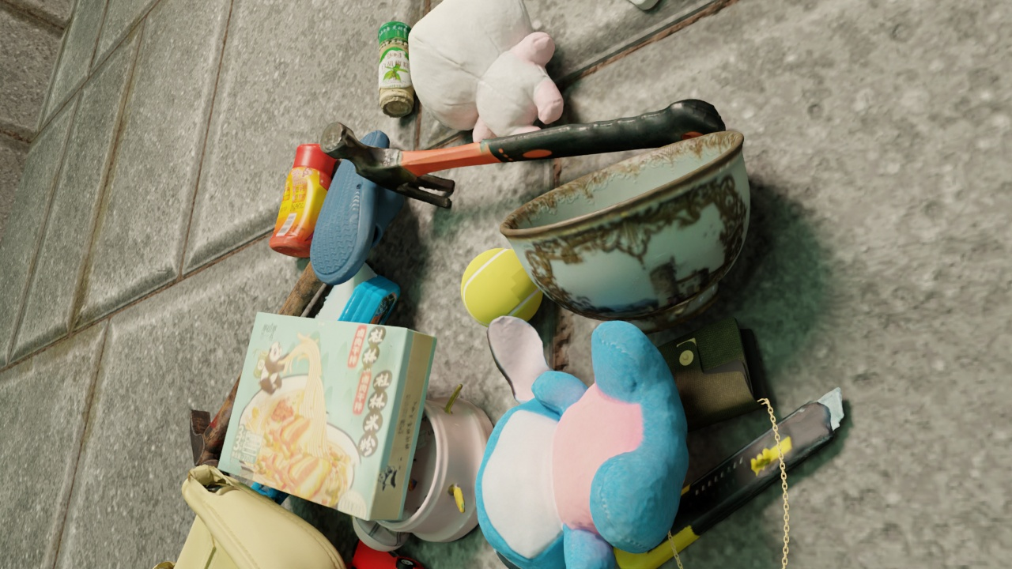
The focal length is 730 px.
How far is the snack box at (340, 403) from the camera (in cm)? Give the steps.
Endpoints: (352, 322), (316, 503)
True size ≈ 15.3 cm
Size in the image = √((352 − 316)² + (503 − 322)²) = 185 px
Depth = focal length × true size ÷ size in the image = 730 × 15.3 ÷ 185 = 60.4 cm
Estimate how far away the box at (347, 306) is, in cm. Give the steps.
Endpoints: (374, 273), (252, 489)
True size ≈ 25.2 cm
Size in the image = √((374 − 252)² + (489 − 273)²) = 248 px
Depth = focal length × true size ÷ size in the image = 730 × 25.2 ÷ 248 = 74.2 cm
